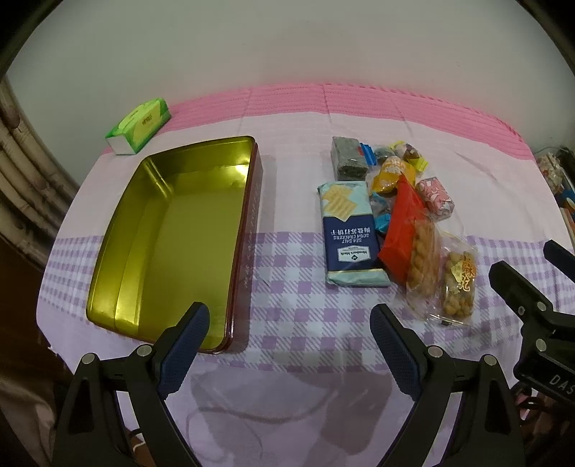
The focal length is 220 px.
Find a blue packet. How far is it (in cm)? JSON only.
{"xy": [350, 239], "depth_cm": 20.7}
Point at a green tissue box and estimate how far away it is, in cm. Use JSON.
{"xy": [130, 135], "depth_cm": 32.1}
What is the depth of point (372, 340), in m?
0.174
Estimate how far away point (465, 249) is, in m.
0.199
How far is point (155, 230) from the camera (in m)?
0.249
